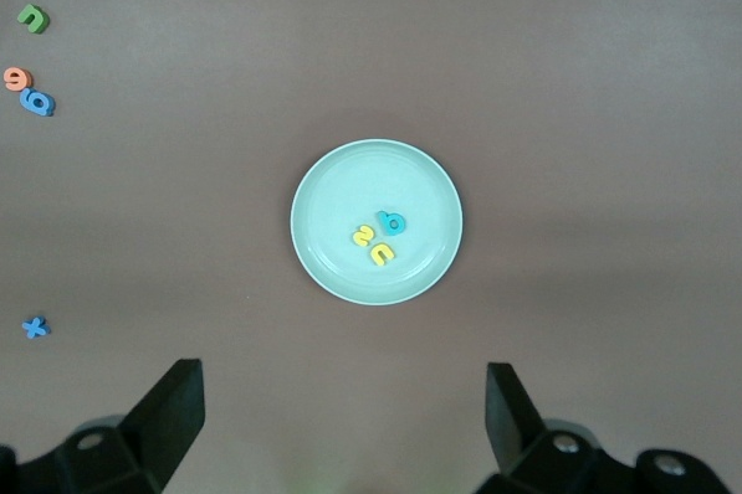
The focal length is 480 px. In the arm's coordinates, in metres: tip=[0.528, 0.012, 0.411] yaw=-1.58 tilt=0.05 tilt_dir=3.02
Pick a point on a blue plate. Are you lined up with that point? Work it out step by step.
Blue plate: at (375, 221)
Going straight down, the gripper lands at: (370, 191)
Offset right in the picture ≈ 0.006 m
Offset up in the picture ≈ -0.036 m
Picture right, in the arm's axes = (cos(yaw), sin(yaw)) = (cos(-1.58), sin(-1.58)) = (-0.009, -1.000)
Picture up, in the arm's axes = (-sin(yaw), cos(yaw)) = (1.000, -0.009)
Move = offset right · picture right + offset up · picture up = 0.006 · (-0.009, -1.000) + (-0.036) · (1.000, -0.009) = (-0.036, -0.006) m
Goal = tip + move = (0.528, 0.012) + (-0.036, -0.006) = (0.492, 0.006) m
Distance to move = √((-0.036)² + (-0.006)²) = 0.036 m
Lined up (within 0.02 m)? 0.036 ≥ 0.02, so no
